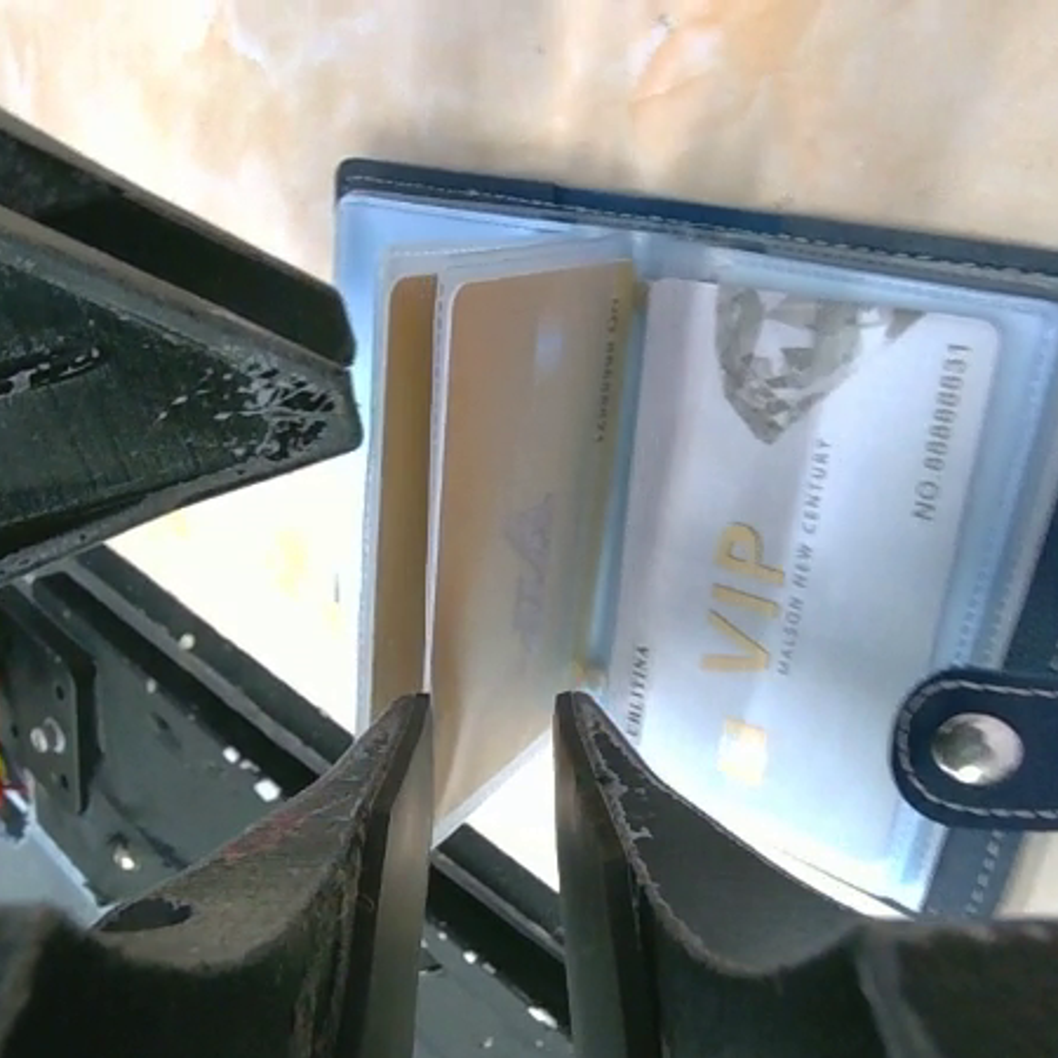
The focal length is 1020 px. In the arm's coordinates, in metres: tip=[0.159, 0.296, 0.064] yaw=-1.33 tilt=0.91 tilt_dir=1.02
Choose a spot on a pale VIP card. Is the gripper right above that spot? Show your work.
Pale VIP card: at (814, 398)
Where the gripper would land: (662, 638)
Gap right in the image ≈ 0.026 m
Gap up in the image ≈ 0.044 m
Image right, in the arm's axes = (cos(yaw), sin(yaw)) = (cos(-1.33), sin(-1.33)) = (0.238, -0.971)
Image up, in the arm's axes = (-sin(yaw), cos(yaw)) = (0.971, 0.238)
Move = gap right · image right + gap up · image up = 0.026 · (0.238, -0.971) + 0.044 · (0.971, 0.238) = (0.049, -0.015) m
Goal = tip + move = (0.159, 0.296) + (0.049, -0.015) = (0.208, 0.281) m
Length of the move = √(0.049² + (-0.015)²) = 0.051 m
Lined up (within 0.02 m)? 0.051 ≥ 0.02, so no
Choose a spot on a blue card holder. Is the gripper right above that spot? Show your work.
Blue card holder: at (1035, 734)
Where the gripper would land: (662, 638)
Gap right in the image ≈ 0.066 m
Gap up in the image ≈ 0.008 m (measured in the arm's xy plane; from this camera angle, the point appears below the landing spot)
Image right, in the arm's axes = (cos(yaw), sin(yaw)) = (cos(-1.33), sin(-1.33)) = (0.238, -0.971)
Image up, in the arm's axes = (-sin(yaw), cos(yaw)) = (0.971, 0.238)
Move = gap right · image right + gap up · image up = 0.066 · (0.238, -0.971) + 0.008 · (0.971, 0.238) = (0.023, -0.062) m
Goal = tip + move = (0.159, 0.296) + (0.023, -0.062) = (0.182, 0.234) m
Length of the move = √(0.023² + (-0.062)²) = 0.066 m
Lined up (within 0.02 m)? 0.066 ≥ 0.02, so no
